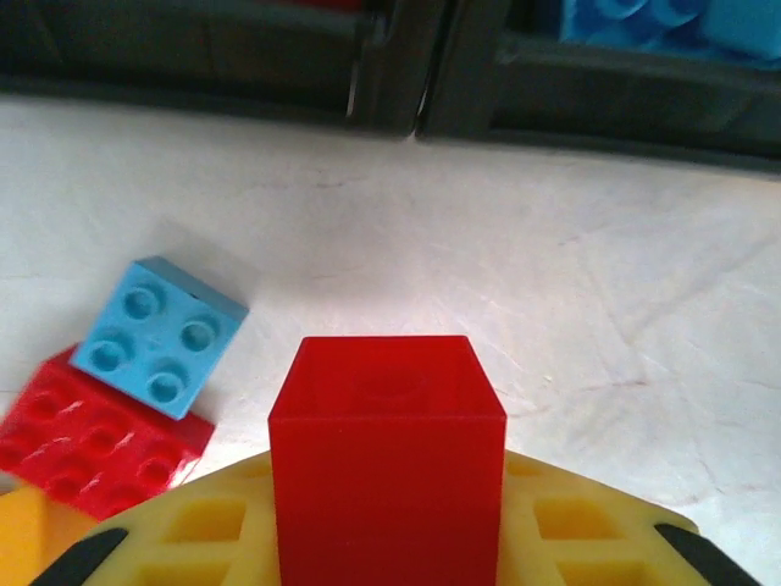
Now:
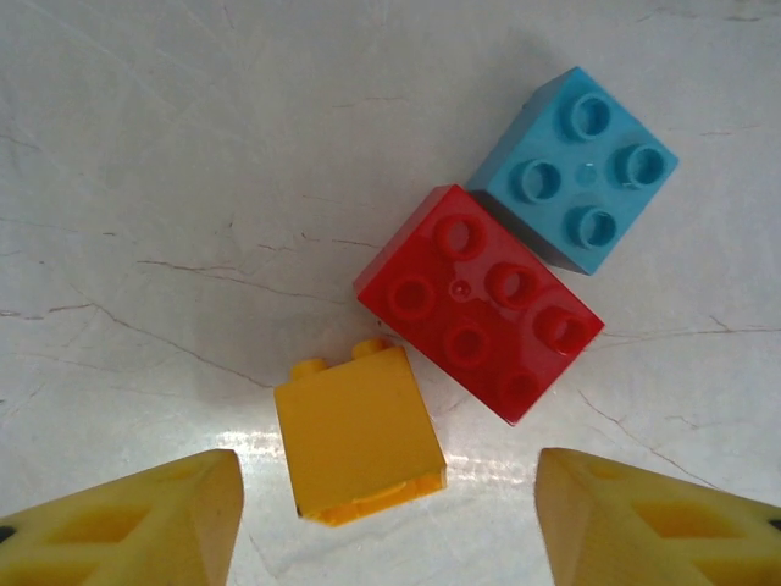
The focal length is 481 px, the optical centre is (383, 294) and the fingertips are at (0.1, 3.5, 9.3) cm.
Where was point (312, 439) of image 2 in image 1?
out of view
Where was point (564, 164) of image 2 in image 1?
[135, 337]
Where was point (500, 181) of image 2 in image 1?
[84, 355]
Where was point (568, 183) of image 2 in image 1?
[142, 351]
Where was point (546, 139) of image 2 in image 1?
[117, 321]
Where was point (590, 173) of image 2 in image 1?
[159, 343]
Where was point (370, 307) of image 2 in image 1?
out of view
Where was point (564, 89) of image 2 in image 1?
[127, 281]
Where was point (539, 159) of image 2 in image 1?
[114, 336]
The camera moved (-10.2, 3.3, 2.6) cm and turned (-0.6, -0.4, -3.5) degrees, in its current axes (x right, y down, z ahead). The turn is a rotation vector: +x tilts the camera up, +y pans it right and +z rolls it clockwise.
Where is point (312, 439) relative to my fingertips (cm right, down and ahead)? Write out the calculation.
Same point in image 1: out of view, so can't triangulate
Estimated depth ≈ 10.2 cm
Right of the camera = (x - centre x) × depth / focal length = (312 - 383) × 10.2 / 481 = -1.5 cm
Down from the camera = (y - centre y) × depth / focal length = (439 - 294) × 10.2 / 481 = 3.1 cm
Offset = (right, down, depth) - fingertips = (-1.5, 3.1, 10.2) - (0.1, 3.5, 9.3) = (-1.6, -0.4, 0.9) cm
Between the fingers? maybe
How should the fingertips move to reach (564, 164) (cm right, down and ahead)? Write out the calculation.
Same point in image 1: (135, 337)
Lens distortion: small
With the camera's turn undone = (135, 337) rotated by (0.6, 0.4, 3.5) degrees = (137, 317)
Parallax in x = 137 - 564 = -427 px
Pixels from centre = 137 - 383 = -246 px
Depth = (focal length × move right - pixels from centre × move ahead) / parallax = (481 × (-10.2) - (-246) × 2.6) / (-427) = (-4906.2 - (-639.6)) / (-427) = -4266.6 / (-427) = 10.0 cm
Right of the camera = (x - centre x) × depth / focal length = (564 - 383) × 10.0 / 481 = 3.8 cm
Down from the camera = (y - centre y) × depth / focal length = (164 - 294) × 10.0 / 481 = -2.7 cm
Offset = (right, down, depth) - fingertips = (3.8, -2.7, 10.0) - (0.1, 3.5, 9.3) = (3.7, -6.2, 0.7) cm
Between the fingers? no
